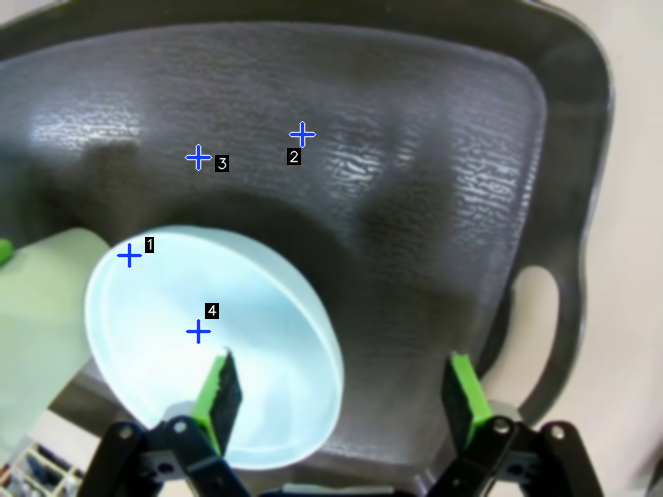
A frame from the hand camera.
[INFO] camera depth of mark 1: 13.6 cm
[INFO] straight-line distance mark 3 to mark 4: 8.0 cm
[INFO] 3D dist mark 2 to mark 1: 8.5 cm
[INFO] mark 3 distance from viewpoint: 16.5 cm
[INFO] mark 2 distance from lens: 14.8 cm
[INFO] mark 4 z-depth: 16.1 cm
